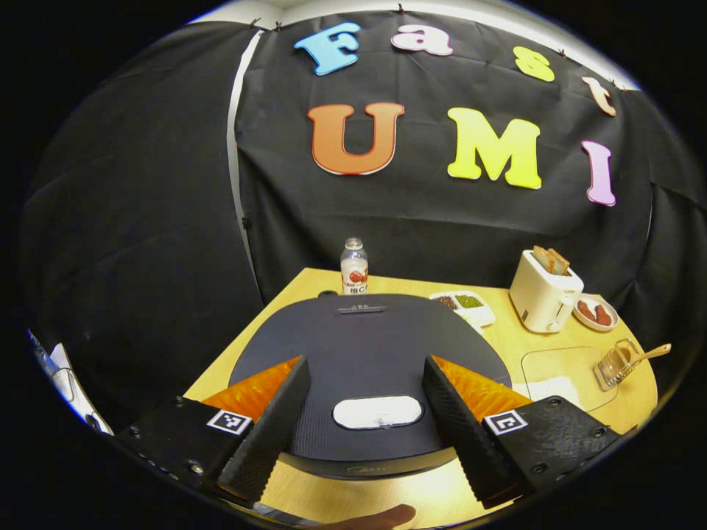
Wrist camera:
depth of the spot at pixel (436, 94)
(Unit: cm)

About 51.0 cm

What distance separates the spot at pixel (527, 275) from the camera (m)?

About 0.459 m

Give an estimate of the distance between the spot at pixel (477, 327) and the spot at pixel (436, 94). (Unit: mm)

About 763 mm

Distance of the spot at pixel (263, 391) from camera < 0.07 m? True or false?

False

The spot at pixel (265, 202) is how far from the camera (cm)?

About 77.1 cm

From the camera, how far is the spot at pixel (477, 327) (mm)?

About 441 mm

